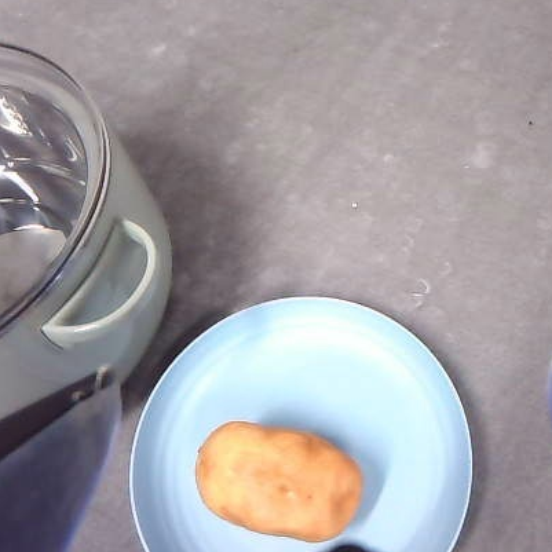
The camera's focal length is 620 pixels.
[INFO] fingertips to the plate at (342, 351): 28 centimeters.
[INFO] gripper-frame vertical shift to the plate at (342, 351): Down 13 centimeters.
